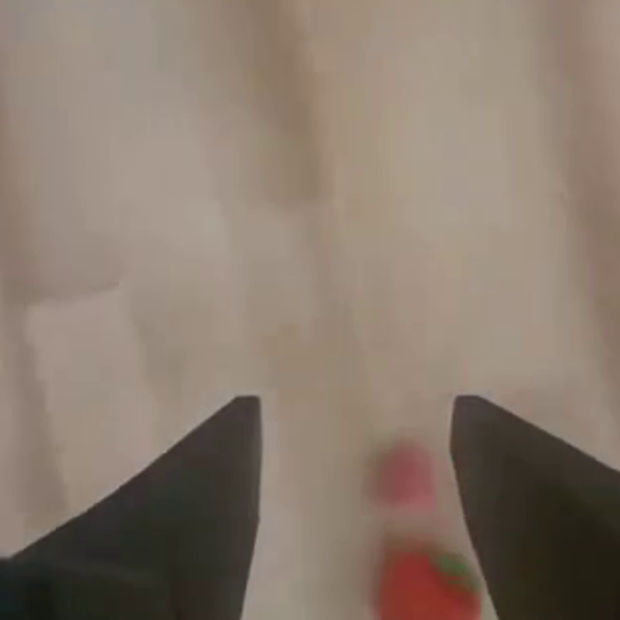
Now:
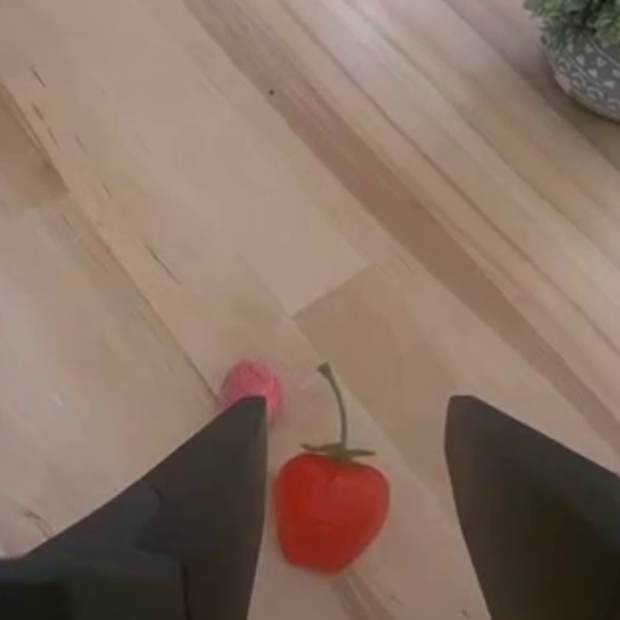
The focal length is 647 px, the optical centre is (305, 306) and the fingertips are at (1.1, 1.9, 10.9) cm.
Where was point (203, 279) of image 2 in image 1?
[416, 350]
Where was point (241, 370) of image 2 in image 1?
[407, 450]
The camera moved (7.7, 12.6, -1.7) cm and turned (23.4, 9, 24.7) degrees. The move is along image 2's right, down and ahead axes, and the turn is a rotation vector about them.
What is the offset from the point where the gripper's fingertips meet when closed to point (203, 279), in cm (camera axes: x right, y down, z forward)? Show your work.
In image 1: (416, 350)
Lens distortion: small
Without the rotation = (416, 350) rotated by (-23.4, -9, -24.7) degrees = (390, 592)
Shift in y = 592 - 279 = 313 px
Pixels from centre = 592 - 306 = 286 px
Depth = (focal length × move down - pixels from centre × move ahead) / shift = (647 × 12.6 - 286 × (-1.7)) / 313 = (8152.2 - (-486.2)) / 313 = 8638.4 / 313 = 27.6 cm
Right of the camera = (x - centre x) × depth / focal length = (203 - 305) × 27.6 / 647 = -4.4 cm
Down from the camera = (y - centre y) × depth / focal length = (279 - 306) × 27.6 / 647 = -1.2 cm
Offset = (right, down, depth) - fingertips = (-4.4, -1.2, 27.6) - (1.1, 1.9, 10.9) = (-5.5, -3.1, 16.7) cm
Would closing now pinch that exact spot? no
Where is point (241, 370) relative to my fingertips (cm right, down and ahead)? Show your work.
In image 1: (407, 450)
Lens distortion: small
Without the rotation = (407, 450) rotated by (-23.4, -9, -24.7) degrees = (437, 711)
Shift in y = 711 - 370 = 341 px
Pixels from centre = 711 - 306 = 405 px
Depth = (focal length × move down - pixels from centre × move ahead) / shift = (647 × 12.6 - 405 × (-1.7)) / 341 = (8152.2 - (-688.5)) / 341 = 8840.7 / 341 = 25.9 cm
Right of the camera = (x - centre x) × depth / focal length = (241 - 305) × 25.9 / 647 = -2.6 cm
Down from the camera = (y - centre y) × depth / focal length = (370 - 306) × 25.9 / 647 = 2.6 cm
Offset = (right, down, depth) - fingertips = (-2.6, 2.6, 25.9) - (1.1, 1.9, 10.9) = (-3.7, 0.7, 15.0) cm
Would closing now pinch that exact spot? no
